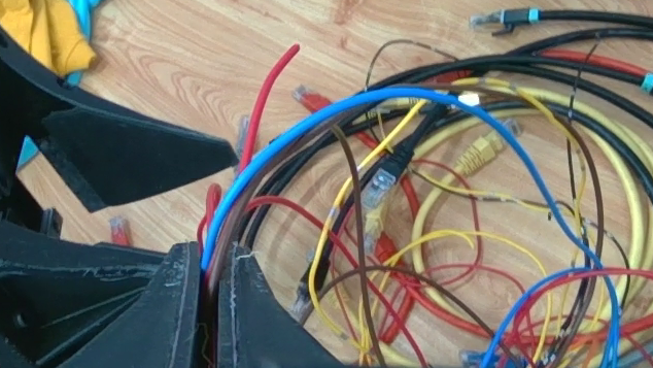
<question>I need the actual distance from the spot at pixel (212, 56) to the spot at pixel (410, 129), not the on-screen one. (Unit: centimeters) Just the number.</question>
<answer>18.4</answer>
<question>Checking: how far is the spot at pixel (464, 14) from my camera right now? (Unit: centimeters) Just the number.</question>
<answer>48.5</answer>
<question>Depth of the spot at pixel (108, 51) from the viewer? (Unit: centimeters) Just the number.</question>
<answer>58.5</answer>
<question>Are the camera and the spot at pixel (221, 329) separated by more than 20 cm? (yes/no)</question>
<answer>no</answer>
